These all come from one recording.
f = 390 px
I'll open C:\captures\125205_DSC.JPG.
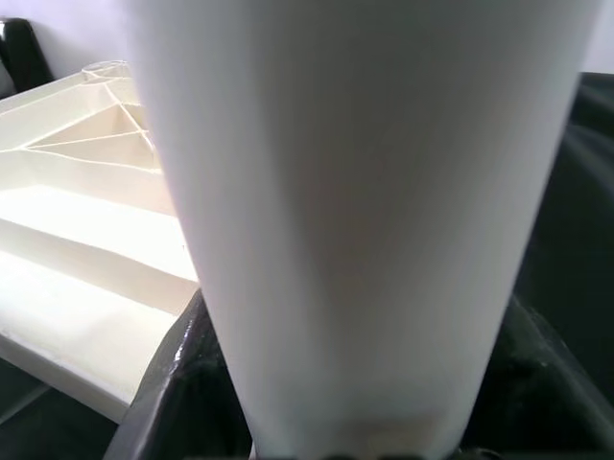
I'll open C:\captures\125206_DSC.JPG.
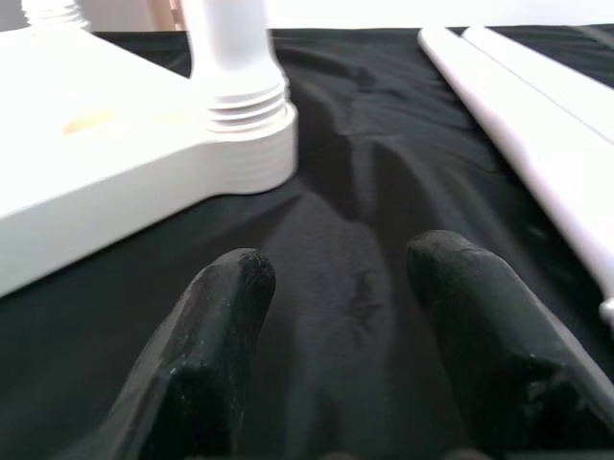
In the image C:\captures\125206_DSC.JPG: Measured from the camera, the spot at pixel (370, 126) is 26.0 cm away.
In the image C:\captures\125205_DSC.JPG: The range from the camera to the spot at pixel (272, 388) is 5.6 cm.
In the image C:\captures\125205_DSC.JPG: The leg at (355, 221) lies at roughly 5.0 cm from the camera.
